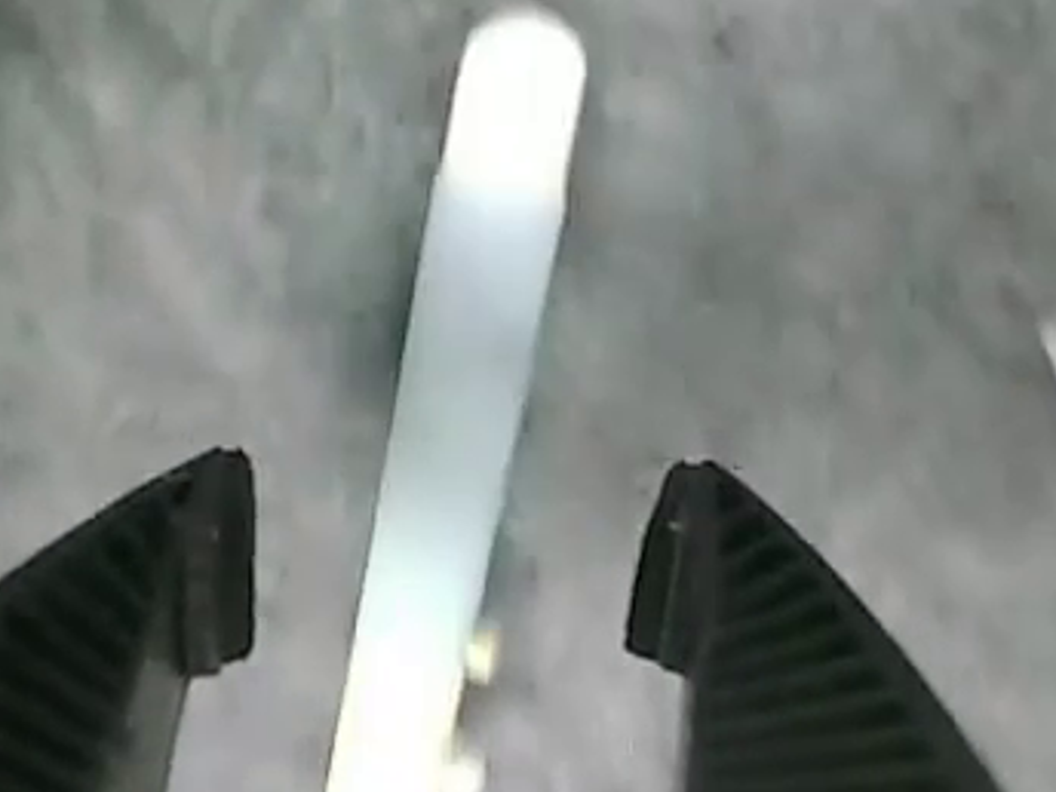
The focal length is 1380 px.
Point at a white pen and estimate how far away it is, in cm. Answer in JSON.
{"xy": [501, 194], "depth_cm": 13.1}
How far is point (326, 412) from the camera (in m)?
0.139
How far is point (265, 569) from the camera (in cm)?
14.6
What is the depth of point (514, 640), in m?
0.149
